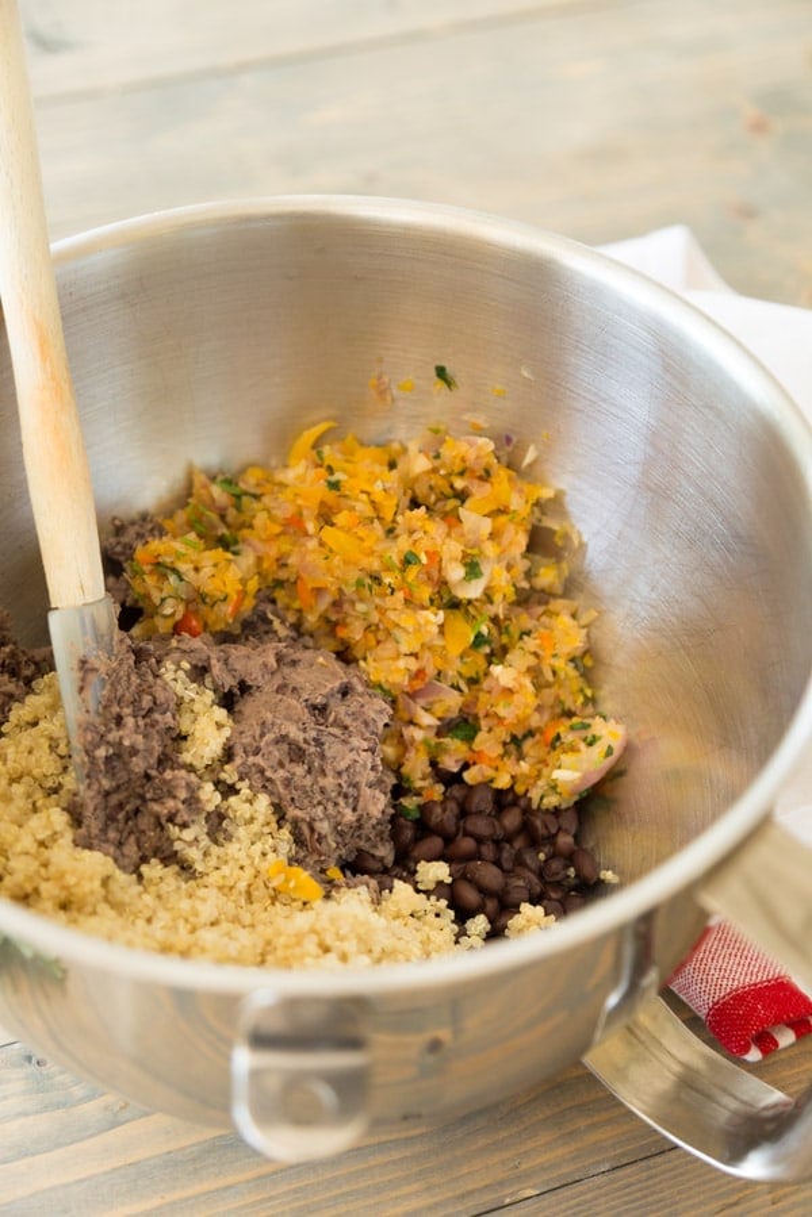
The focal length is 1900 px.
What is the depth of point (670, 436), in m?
0.584
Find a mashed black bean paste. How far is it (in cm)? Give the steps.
Position in the image: (264, 744)
Endpoints: (83, 744), (378, 747)
Size in pixels = sqrt((378 - 83)^2 + (747 - 744)^2) = 295 px
Actual size: about 8.7 cm
Depth = focal length * actual size / size in pixels = 1900 * 8.7 / 295 = 56.0 cm
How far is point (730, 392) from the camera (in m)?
0.553
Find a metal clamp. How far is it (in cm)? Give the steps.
Position in the image: (299, 1075)
Endpoints: (297, 998), (303, 1160)
Size in pixels = sqrt((303 - 297)^2 + (1160 - 998)^2) = 162 px
Actual size: about 3.7 cm
Depth = focal length * actual size / size in pixels = 1900 * 3.7 / 162 = 43.4 cm
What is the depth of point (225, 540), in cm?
62.1
